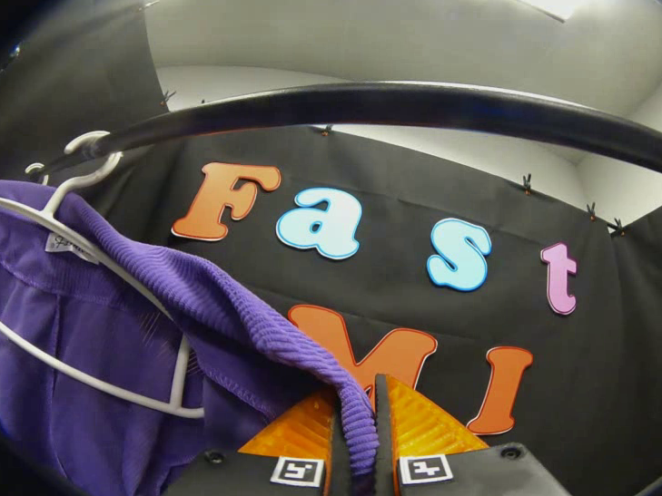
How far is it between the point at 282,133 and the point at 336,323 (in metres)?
0.780

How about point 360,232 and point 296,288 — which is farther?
point 360,232

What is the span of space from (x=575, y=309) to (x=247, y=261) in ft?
3.514

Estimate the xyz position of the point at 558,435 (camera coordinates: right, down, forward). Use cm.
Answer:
(67.8, 66.6, 50.0)

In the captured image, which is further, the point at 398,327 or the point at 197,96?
the point at 197,96

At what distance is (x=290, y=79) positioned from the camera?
5.894 ft

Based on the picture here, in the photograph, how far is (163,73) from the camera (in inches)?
68.48

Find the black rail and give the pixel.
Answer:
[411, 104]

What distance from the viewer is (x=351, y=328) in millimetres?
651

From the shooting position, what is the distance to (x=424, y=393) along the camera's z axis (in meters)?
0.584

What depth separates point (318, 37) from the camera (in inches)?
60.05

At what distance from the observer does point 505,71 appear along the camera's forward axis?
1.423 meters

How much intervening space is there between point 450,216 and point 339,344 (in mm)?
572

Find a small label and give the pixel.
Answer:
[72,247]

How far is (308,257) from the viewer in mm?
741

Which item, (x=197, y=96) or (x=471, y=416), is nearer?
(x=471, y=416)

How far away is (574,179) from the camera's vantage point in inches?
70.67

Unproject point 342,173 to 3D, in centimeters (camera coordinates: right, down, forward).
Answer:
(3.5, -27.3, 91.8)

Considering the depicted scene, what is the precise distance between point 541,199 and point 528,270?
0.491 m
